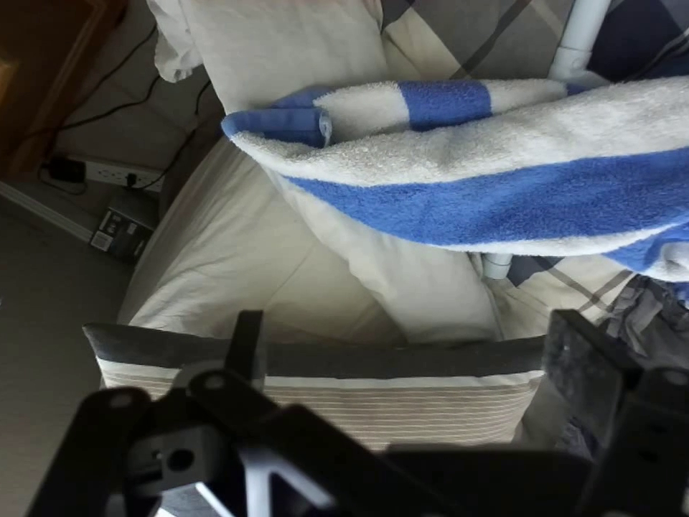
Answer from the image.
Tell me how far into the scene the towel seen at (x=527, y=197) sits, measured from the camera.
Approximately 18.6 inches

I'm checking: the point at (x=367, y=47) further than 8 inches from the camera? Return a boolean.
True

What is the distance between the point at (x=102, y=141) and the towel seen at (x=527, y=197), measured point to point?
Approximately 40.9 inches

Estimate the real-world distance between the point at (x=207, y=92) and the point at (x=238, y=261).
Approximately 24.6 inches

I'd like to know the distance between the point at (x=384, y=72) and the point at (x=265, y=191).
Approximately 7.4 inches

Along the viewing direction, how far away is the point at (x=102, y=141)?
Approximately 46.7 inches

